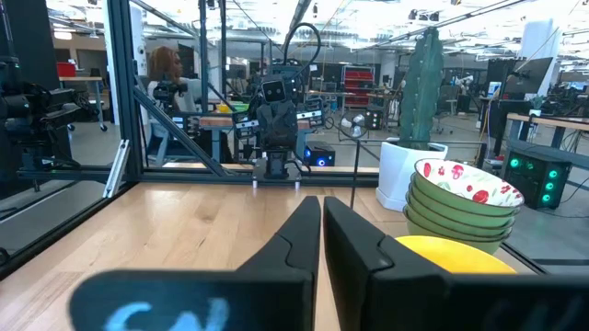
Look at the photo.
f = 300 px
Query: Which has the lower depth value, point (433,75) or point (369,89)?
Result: point (433,75)
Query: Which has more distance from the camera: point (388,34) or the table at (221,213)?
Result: point (388,34)
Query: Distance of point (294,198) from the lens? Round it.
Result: 2 feet
